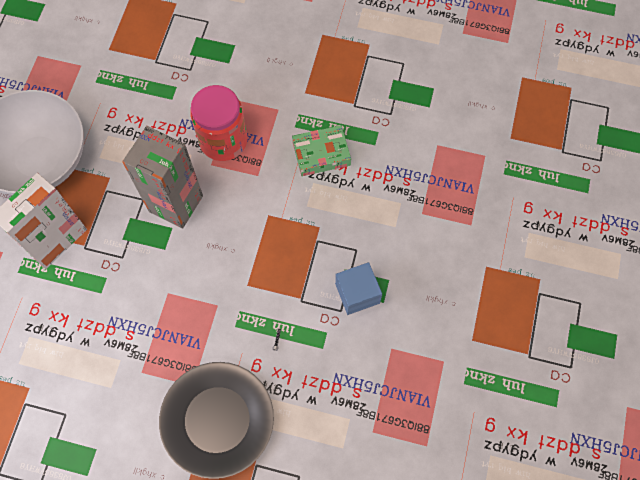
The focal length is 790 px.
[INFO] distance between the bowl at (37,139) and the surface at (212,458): 2 feet
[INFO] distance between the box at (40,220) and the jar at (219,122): 1 foot
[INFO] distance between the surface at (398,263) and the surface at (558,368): 1 foot
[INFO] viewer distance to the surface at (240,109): 4 feet
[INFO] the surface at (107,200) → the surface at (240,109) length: 1 foot
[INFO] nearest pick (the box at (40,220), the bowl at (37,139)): The box
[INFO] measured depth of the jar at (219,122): 4 feet
